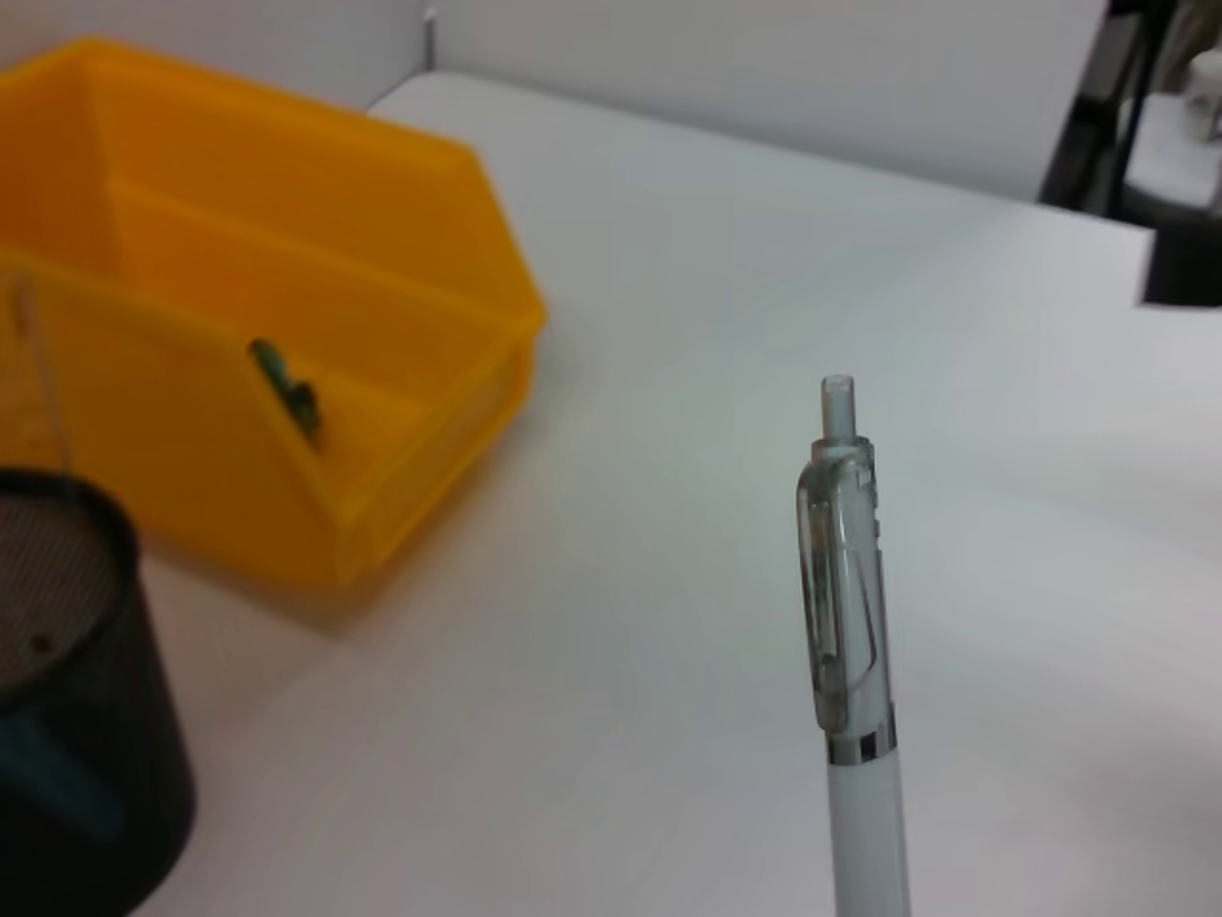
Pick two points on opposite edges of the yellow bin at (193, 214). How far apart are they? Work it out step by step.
Real size ≈ 17.2 cm
Opposite edges: (174, 542), (302, 99)
Size in the image = √((302 - 174)² + (542 - 99)²) = 461 px
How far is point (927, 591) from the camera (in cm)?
44.0
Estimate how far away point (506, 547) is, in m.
0.444
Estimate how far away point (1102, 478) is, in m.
0.497
